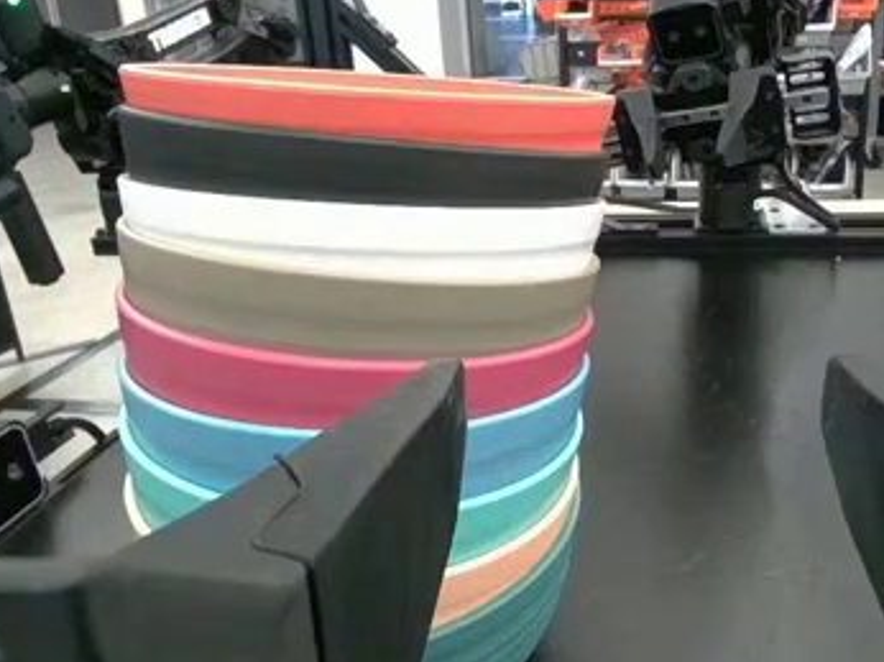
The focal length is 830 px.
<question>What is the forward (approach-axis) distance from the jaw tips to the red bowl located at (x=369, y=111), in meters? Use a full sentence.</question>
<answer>In the pointing direction, the distance still to close between the jaws and the red bowl located at (x=369, y=111) is 0.095 m.</answer>
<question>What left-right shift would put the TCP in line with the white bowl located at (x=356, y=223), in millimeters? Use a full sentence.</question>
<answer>The lateral shift required before the jaws line up with the white bowl located at (x=356, y=223) is 63 mm left.</answer>
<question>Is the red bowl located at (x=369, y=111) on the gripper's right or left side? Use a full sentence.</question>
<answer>Relative to my fingers, the red bowl located at (x=369, y=111) is on my left.</answer>
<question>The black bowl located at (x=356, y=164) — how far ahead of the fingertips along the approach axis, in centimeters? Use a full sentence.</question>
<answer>The fingertips would draw level with the black bowl located at (x=356, y=164) after a forward move of 10.0 cm.</answer>
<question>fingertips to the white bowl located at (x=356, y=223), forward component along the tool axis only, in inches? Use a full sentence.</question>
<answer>The white bowl located at (x=356, y=223) lies ahead of the gripper tips, along the gripper axis, by 3.9 in.</answer>
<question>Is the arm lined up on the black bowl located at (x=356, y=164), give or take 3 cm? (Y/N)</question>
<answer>N</answer>
